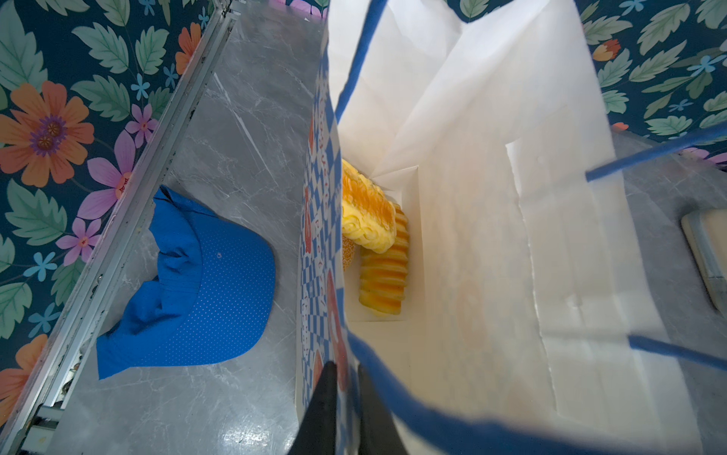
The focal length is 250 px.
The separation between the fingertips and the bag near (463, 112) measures 18.5cm.
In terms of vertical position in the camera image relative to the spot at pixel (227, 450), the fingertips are further up.
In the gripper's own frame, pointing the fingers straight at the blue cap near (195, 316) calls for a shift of 17.4cm left and 12.6cm down.
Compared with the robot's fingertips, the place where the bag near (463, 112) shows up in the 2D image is higher.
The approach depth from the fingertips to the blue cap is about 15.9cm.
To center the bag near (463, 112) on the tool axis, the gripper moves 8.8cm right and 7.6cm up.
